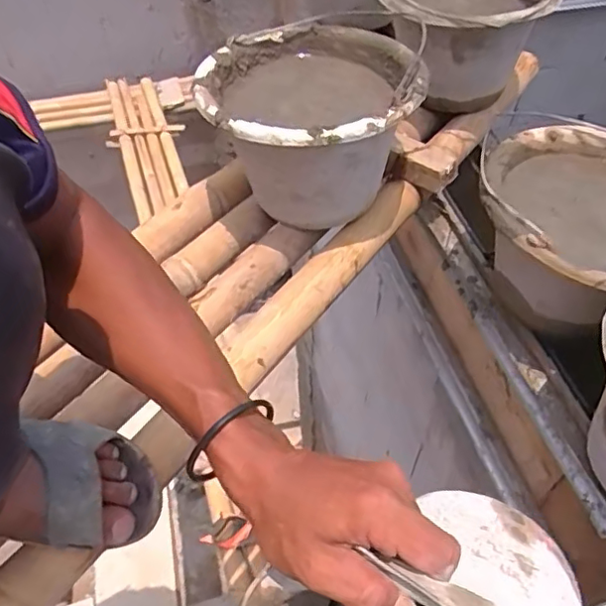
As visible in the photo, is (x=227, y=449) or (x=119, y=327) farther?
(x=119, y=327)

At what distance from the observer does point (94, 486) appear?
1.603 feet

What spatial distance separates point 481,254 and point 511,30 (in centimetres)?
27.7

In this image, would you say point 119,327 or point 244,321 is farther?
point 244,321

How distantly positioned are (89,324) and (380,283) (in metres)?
0.97

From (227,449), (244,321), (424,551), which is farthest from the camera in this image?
(244,321)

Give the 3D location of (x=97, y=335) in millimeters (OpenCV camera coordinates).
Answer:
(-124, 20, 359)

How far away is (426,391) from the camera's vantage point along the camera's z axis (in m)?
1.26

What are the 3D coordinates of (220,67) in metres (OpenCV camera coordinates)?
(-0.094, -0.272, 0.680)

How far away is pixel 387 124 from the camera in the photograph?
57.3cm

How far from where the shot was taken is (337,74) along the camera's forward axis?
71.6cm

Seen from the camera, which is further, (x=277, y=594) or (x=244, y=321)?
(x=244, y=321)

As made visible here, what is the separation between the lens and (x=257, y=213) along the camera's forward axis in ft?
2.44

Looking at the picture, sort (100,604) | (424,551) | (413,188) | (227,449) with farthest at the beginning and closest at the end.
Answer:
1. (100,604)
2. (413,188)
3. (227,449)
4. (424,551)

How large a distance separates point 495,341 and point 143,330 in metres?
0.48

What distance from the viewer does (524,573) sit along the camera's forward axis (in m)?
0.34

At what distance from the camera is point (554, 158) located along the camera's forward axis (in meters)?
0.67

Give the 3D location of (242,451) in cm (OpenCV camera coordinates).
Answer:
(-3.3, 8.1, 31.7)

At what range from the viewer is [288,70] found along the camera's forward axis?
0.71m

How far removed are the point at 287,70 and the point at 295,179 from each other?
17.4 cm

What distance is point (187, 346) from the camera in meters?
0.36

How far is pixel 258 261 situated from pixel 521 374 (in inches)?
13.17

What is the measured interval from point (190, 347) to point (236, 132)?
29.4 cm
